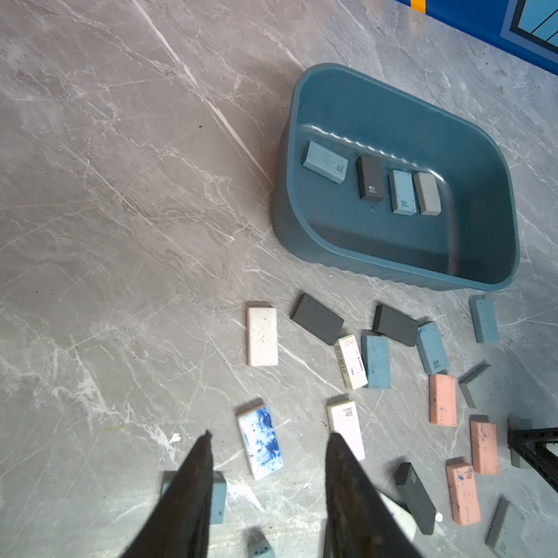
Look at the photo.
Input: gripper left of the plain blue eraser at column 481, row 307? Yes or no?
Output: yes
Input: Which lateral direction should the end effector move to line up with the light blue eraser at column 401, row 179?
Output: right
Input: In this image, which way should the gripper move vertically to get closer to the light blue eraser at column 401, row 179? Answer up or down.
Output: up
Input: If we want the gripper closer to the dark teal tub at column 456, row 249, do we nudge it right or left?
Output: right
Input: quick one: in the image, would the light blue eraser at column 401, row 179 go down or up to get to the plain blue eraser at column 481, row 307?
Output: down
